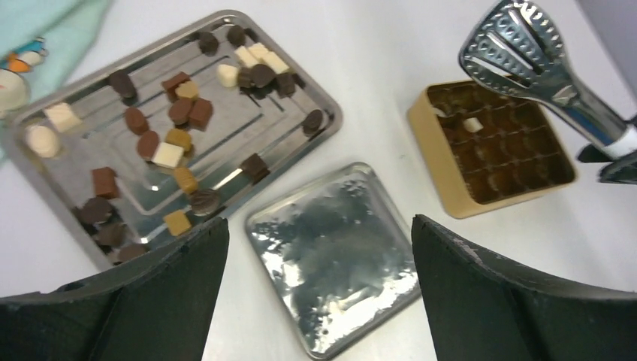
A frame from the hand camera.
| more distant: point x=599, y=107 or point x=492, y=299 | point x=599, y=107 |
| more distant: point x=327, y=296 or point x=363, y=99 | point x=363, y=99 |
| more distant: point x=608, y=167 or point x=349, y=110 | point x=349, y=110 |
